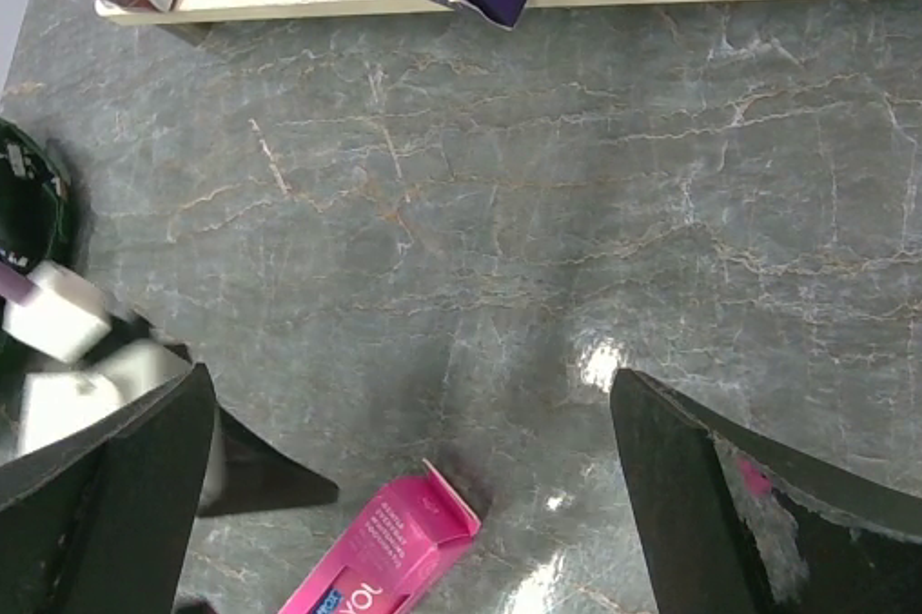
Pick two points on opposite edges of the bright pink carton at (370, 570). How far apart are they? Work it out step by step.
Physical size ≈ 4.6 cm
Opposite edges: (337, 540), (411, 607)
Apparent size = √((411 - 337)² + (607 - 540)²) = 100 px
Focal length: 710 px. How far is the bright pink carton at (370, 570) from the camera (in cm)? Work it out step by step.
Depth = focal length · physical size / apparent size = 710 · 4.6 / 100 = 32.7 cm
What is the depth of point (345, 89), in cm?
41.0
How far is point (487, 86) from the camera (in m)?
0.358
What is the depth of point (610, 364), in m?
0.305
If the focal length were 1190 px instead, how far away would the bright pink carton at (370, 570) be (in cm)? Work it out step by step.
Depth = focal length · physical size / apparent size = 1190 · 4.6 / 100 = 54.7 cm
